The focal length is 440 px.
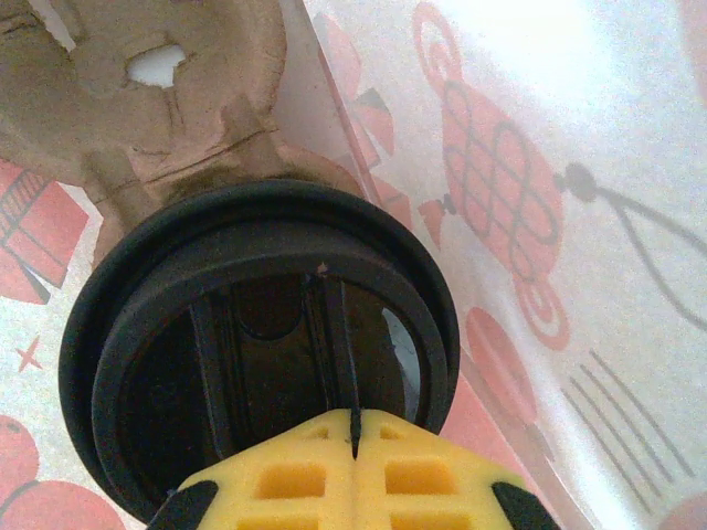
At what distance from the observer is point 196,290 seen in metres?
0.083

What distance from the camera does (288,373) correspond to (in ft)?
0.351

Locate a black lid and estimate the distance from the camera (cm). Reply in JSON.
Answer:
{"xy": [254, 331], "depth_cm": 10.6}

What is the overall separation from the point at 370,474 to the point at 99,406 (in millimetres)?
58

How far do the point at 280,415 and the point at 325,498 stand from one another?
5.1 cm

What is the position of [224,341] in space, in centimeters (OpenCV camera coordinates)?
(-2.8, 1.6, 9.5)

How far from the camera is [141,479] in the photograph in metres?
0.098

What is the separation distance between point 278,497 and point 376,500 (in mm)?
18

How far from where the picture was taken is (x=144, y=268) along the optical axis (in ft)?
0.310

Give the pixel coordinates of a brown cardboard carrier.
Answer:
[144, 99]

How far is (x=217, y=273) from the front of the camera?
0.082 metres

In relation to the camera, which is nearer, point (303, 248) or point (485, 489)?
point (485, 489)

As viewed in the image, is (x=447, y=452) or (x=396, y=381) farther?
(x=396, y=381)

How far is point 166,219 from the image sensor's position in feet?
0.301

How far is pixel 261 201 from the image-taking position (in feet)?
0.319

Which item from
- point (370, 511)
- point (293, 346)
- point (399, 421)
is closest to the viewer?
point (370, 511)

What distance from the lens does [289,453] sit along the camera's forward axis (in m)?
0.072

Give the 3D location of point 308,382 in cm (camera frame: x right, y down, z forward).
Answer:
(-1.1, 2.8, 10.8)

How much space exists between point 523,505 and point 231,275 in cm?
6.0
